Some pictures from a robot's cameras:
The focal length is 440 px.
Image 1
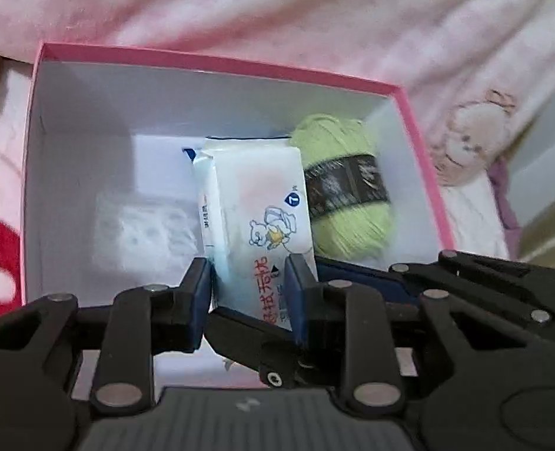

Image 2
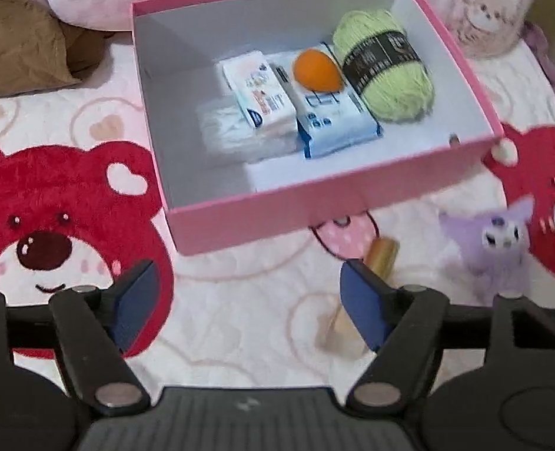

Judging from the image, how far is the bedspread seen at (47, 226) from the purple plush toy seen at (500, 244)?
around 42.8 cm

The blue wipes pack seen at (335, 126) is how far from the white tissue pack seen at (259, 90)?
around 8.5 cm

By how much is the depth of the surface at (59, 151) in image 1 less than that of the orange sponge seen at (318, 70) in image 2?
10.3 cm

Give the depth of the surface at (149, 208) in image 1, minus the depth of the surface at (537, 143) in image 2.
-14.5 cm

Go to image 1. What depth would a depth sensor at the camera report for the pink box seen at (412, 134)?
around 34.5 cm

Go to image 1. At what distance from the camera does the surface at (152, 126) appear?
around 33.3 cm

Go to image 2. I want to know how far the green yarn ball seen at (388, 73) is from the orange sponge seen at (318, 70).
around 7.0 cm

